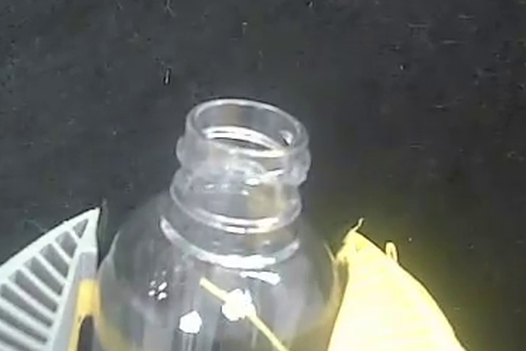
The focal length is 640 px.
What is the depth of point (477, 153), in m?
0.172
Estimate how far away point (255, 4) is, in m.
0.162
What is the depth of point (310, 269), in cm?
11.1
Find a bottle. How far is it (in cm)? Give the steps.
Position in the image: (219, 288)
Edges: (98, 288), (337, 305)
Size in the image = √((337 − 98)² + (305 − 288)²) = 240 px
Physical size ≈ 4.2 cm
Distance = focal length × physical size / size in the image = 640 × 4.2 / 240 = 11.2 cm
